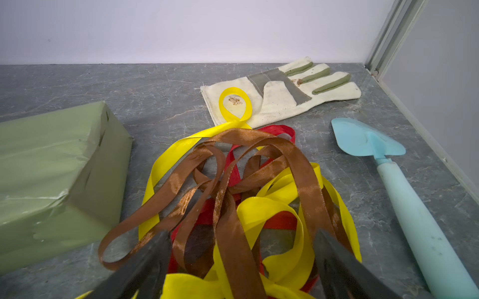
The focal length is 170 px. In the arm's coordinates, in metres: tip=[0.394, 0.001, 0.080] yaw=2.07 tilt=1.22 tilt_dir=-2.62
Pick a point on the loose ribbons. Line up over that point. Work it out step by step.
Loose ribbons: pixel (259, 155)
Where the gripper would land: (243, 251)
Offset right in the image ≈ 0.018 m
Offset up in the image ≈ 0.102 m
Image right, in the arm's axes = (cos(yaw), sin(yaw)) = (cos(2.07), sin(2.07)) = (-0.479, 0.878)
Image up, in the arm's axes = (-sin(yaw), cos(yaw)) = (-0.878, -0.479)
Move = offset right × image right + offset up × image up = 0.018 × (-0.479, 0.878) + 0.102 × (-0.878, -0.479) = (-0.098, -0.033) m
Goal = tip + move = (0.394, 0.001) + (-0.098, -0.033) = (0.296, -0.032) m
Length of the move = √((-0.098)² + (-0.033)²) = 0.103 m
Lined up before moving (within 0.02 m)? 0.103 ≥ 0.02, so no
